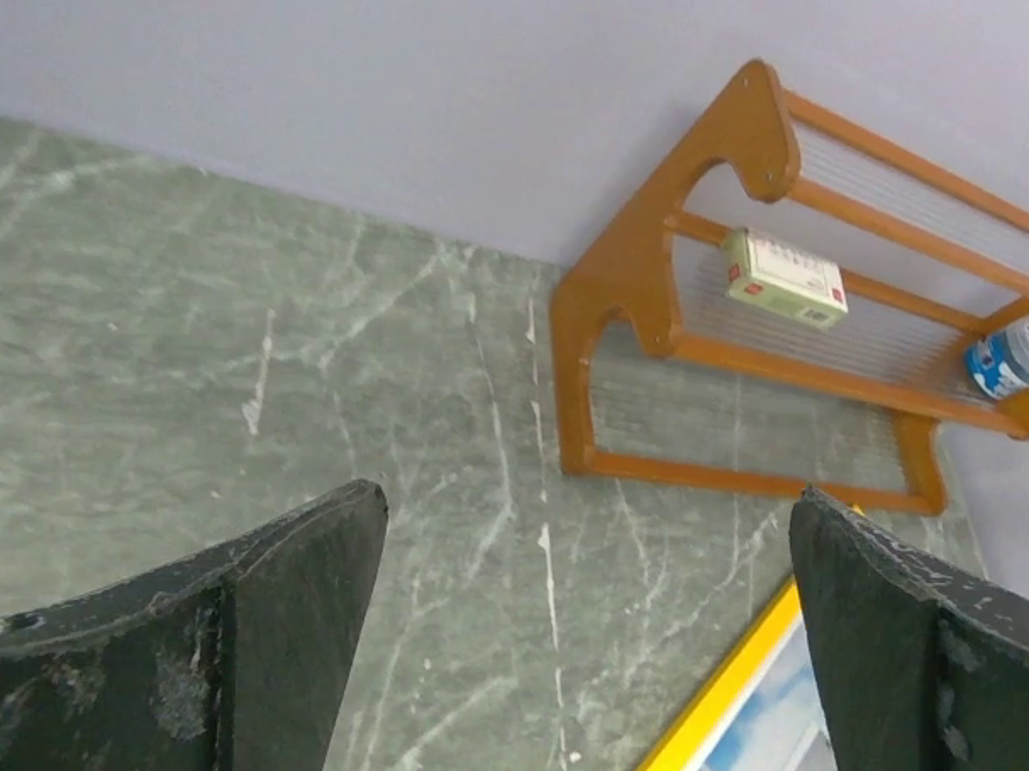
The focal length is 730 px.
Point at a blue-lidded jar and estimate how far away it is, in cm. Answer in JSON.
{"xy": [1012, 356], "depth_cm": 73.0}
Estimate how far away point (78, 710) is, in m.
0.07
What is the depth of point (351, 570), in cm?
13.3
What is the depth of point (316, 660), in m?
0.12
